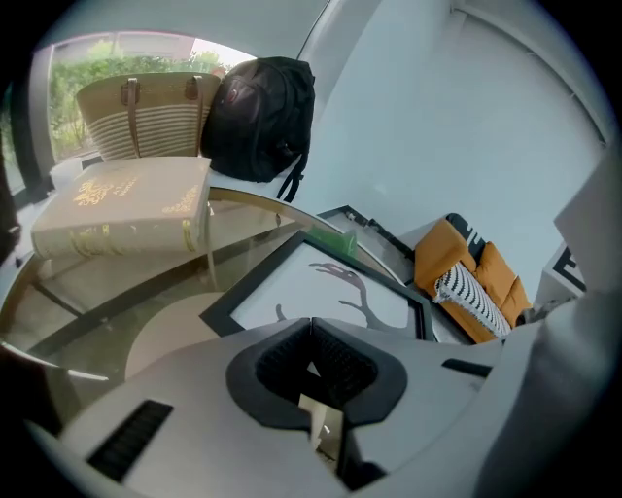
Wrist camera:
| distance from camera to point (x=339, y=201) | 1.297 m |
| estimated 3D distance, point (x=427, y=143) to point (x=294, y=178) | 1.360 m |
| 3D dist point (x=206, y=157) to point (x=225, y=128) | 0.133 m |
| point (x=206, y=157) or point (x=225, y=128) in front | point (x=225, y=128) |
